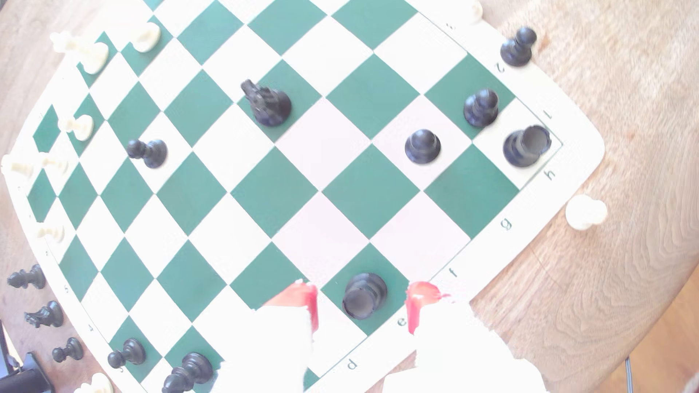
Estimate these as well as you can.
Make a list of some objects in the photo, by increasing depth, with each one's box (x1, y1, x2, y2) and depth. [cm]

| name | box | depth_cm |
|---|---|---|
| black chess pawn | [503, 125, 551, 167] | 19.4 |
| black chess pawn | [343, 273, 387, 319] | 19.6 |
| black chess pawn | [404, 129, 441, 164] | 19.9 |
| black chess pawn | [463, 89, 499, 127] | 20.1 |
| black chess pawn | [500, 27, 537, 67] | 20.9 |
| white chess pawn | [565, 194, 608, 230] | 21.1 |
| black chess pawn | [241, 79, 291, 127] | 22.0 |
| white chess pawn | [131, 22, 161, 53] | 23.7 |
| black chess pawn | [127, 140, 167, 168] | 23.7 |
| white chess pawn | [39, 152, 68, 174] | 23.7 |
| black chess pawn | [107, 338, 146, 369] | 23.7 |
| white chess pawn | [50, 32, 109, 74] | 23.8 |
| green white chessboard | [7, 0, 604, 393] | 23.8 |
| white chess pawn | [35, 223, 64, 242] | 23.9 |
| white chess pawn | [58, 115, 94, 141] | 24.7 |
| black chess pawn | [24, 301, 63, 328] | 24.7 |
| black chess pawn | [52, 337, 84, 363] | 24.8 |
| black chess pawn | [7, 264, 46, 289] | 24.9 |

